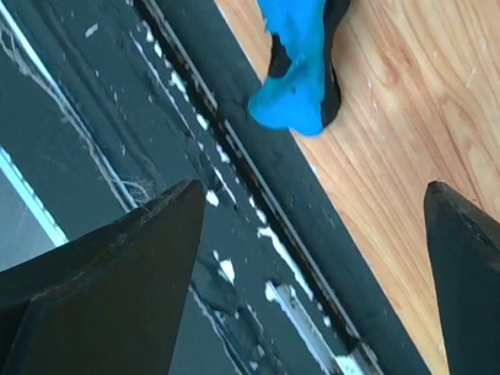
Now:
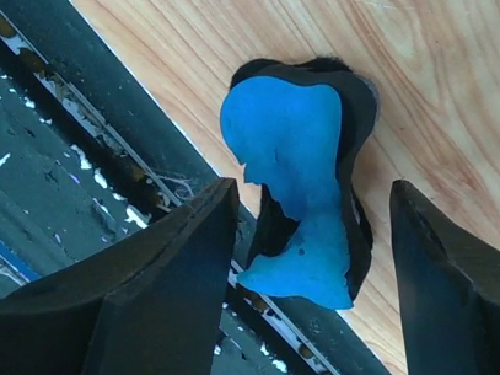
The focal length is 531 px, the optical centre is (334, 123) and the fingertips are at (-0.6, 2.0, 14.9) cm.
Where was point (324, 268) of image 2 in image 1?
[307, 99]
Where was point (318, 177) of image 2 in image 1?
[310, 29]
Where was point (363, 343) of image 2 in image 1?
[325, 197]
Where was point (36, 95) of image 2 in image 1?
out of view
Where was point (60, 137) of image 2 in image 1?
[136, 14]
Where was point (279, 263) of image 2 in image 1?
[277, 98]
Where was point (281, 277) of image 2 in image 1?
[277, 110]
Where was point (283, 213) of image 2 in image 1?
[286, 53]
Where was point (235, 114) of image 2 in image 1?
out of view
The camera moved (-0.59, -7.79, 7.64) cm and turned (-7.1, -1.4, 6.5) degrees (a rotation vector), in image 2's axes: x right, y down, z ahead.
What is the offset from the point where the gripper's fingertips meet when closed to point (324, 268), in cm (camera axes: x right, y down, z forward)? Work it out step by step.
Match in image 1: (307, 99)
Lens distortion: small
Corrected for the turn = (307, 99) rotated by (7.1, 1.4, -6.5) degrees = (313, 35)
Disparity in y = 35 - 268 = -233 px
Pixels from centre = 35 - 123 = -88 px
Depth = (focal length * move down - pixels from centre * move ahead) / disparity = (531 * (-7.79) - (-88) * 7.64) / (-233) = (-4136.49 - (-672.32)) / (-233) = -3464.17 / (-233) = 14.9 cm
Right of the camera = (x - centre x) * depth / focal length = (324 - 334) * 14.9 / 531 = -0.3 cm
Down from the camera = (y - centre y) * depth / focal length = (268 - 123) * 14.9 / 531 = 4.1 cm
From the fingertips = (right, down, depth) - fingertips = (-0.3, 4.1, 14.9) - (-0.6, 2.0, 14.9) = (0.3, 2.1, 0.0) cm
Would the fingertips close on that exact spot? maybe
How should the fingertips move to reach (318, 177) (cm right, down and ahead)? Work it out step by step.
Match in image 1: (310, 29)
Lens distortion: small
Corrected for the turn = (310, 29) rotated by (7.1, 1.4, -6.5) degrees = (308, -38)
Disparity in y = -38 - 177 = -215 px
Pixels from centre = -38 - 123 = -161 px
Depth = (focal length * move down - pixels from centre * move ahead) / disparity = (531 * (-7.79) - (-161) * 7.64) / (-215) = (-4136.49 - (-1230.04)) / (-215) = -2906.45 / (-215) = 13.5 cm
Right of the camera = (x - centre x) * depth / focal length = (318 - 334) * 13.5 / 531 = -0.4 cm
Down from the camera = (y - centre y) * depth / focal length = (177 - 123) * 13.5 / 531 = 1.4 cm
From the fingertips = (right, down, depth) - fingertips = (-0.4, 1.4, 13.5) - (-0.6, 2.0, 14.9) = (0.2, -0.6, -1.4) cm
Would the fingertips close on that exact spot? maybe
